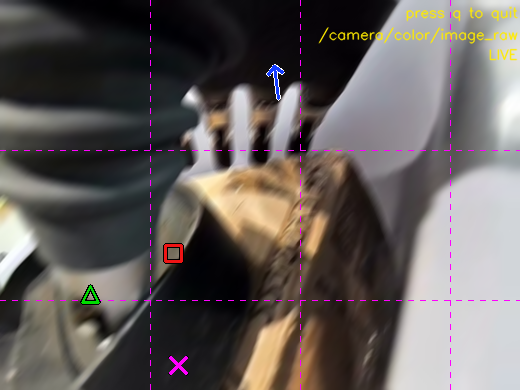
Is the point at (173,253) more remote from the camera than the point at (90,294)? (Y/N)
Y
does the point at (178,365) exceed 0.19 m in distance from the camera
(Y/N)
N
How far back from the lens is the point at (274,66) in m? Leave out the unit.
0.068
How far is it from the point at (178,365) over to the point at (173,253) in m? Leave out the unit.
0.034
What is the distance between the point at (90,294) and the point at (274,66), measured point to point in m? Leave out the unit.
0.075
